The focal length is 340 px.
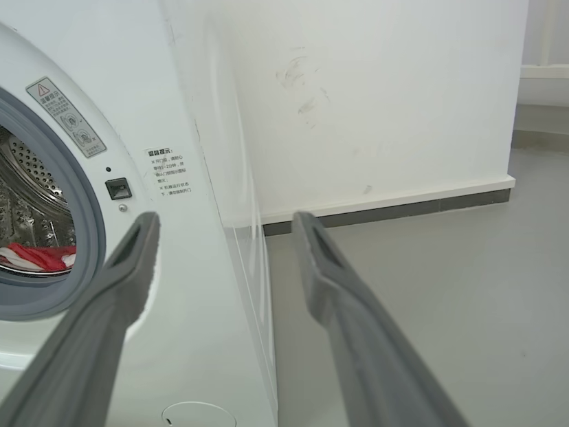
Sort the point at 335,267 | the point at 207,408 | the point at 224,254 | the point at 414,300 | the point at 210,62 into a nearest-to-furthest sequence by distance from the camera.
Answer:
the point at 335,267, the point at 224,254, the point at 210,62, the point at 207,408, the point at 414,300

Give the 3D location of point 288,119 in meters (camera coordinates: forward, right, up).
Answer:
(0.886, 0.009, 0.242)

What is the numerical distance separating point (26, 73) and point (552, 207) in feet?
3.878

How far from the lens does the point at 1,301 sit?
1.330 feet

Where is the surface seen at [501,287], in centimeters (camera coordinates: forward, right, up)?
(79.9, 45.1, -15.4)

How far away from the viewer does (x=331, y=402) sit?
2.008 ft

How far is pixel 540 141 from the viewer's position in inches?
49.78

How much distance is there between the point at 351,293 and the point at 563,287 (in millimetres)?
889

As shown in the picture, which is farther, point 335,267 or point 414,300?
point 414,300

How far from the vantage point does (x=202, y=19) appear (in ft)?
1.304

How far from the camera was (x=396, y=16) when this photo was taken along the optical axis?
0.784 m

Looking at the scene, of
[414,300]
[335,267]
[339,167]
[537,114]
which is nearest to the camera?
[335,267]

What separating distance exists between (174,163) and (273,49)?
24.17 inches

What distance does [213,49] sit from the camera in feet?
1.523

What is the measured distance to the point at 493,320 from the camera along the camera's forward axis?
2.398 ft

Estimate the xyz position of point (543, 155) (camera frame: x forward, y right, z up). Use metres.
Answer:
(1.235, 0.834, 0.192)

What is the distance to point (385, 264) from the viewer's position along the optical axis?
2.955 feet

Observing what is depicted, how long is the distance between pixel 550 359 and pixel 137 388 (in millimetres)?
683

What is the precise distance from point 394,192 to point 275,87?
0.435 m

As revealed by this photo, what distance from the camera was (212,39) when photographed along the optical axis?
1.526 ft

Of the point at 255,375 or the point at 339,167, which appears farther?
the point at 339,167

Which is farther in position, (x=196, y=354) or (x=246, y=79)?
(x=246, y=79)

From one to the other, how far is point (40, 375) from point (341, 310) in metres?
0.064
